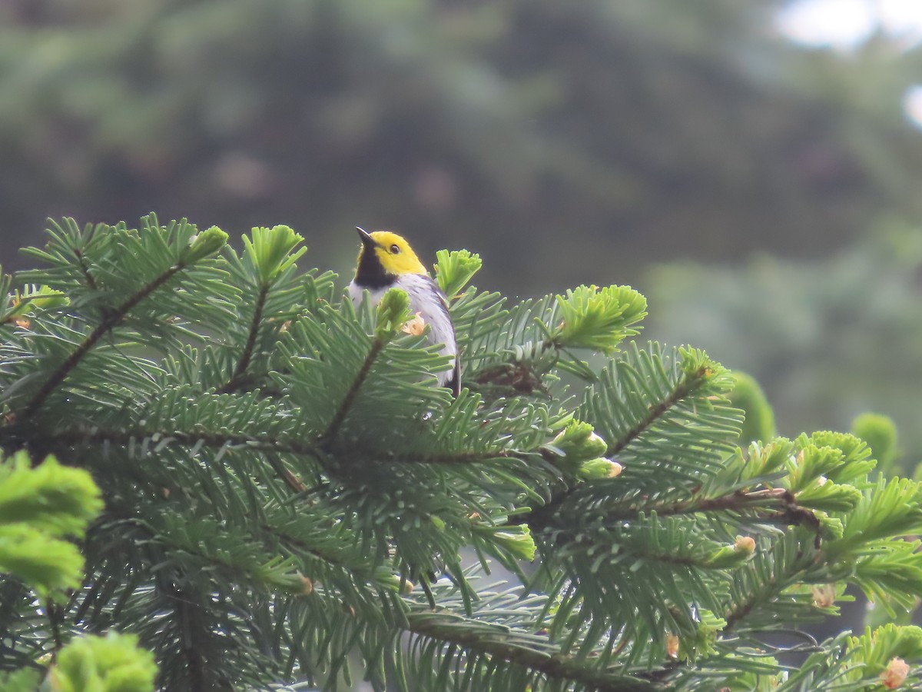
Can you estimate how wide the fir bud at 598,317 actually is? Round it. Don't use digits.

Three centimetres

Please, the length of the fir bud at 598,317? Round it. Don't use digits.

Four centimetres

Longest side of the small pale bud at 579,442 — how long? Round it. Don't use digits.

Two centimetres

